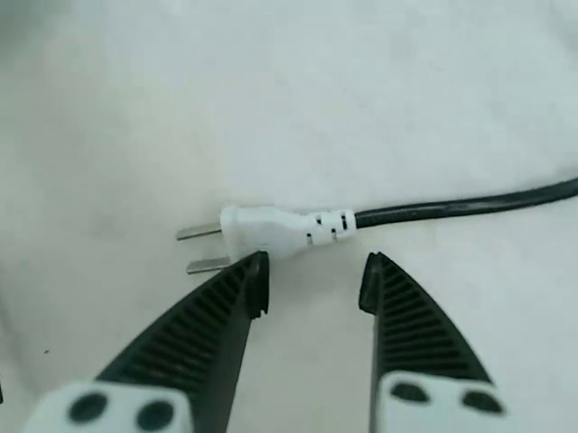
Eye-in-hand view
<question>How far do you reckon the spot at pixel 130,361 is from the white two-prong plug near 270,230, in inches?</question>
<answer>2.2</answer>
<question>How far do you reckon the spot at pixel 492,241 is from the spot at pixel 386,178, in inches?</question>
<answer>1.6</answer>
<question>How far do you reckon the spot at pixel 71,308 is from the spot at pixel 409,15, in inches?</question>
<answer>5.7</answer>
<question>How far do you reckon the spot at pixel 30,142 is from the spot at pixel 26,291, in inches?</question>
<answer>2.2</answer>
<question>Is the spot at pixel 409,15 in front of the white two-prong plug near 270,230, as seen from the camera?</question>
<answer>Yes</answer>
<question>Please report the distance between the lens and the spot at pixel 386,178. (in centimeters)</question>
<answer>12.1</answer>
